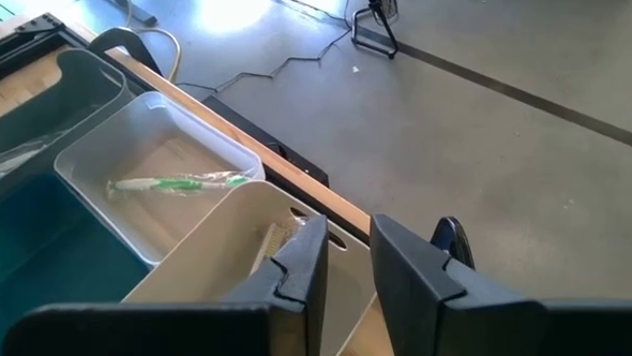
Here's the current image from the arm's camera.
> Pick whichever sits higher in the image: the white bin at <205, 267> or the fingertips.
The fingertips.
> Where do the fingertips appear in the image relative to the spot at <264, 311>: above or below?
Above.
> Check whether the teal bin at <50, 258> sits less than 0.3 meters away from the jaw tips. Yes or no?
No.
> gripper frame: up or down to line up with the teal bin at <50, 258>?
Down.
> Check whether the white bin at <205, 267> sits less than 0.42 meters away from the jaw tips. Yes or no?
Yes.
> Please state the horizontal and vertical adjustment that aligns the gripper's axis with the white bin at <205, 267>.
Left: 0.109 meters, down: 0.127 meters.
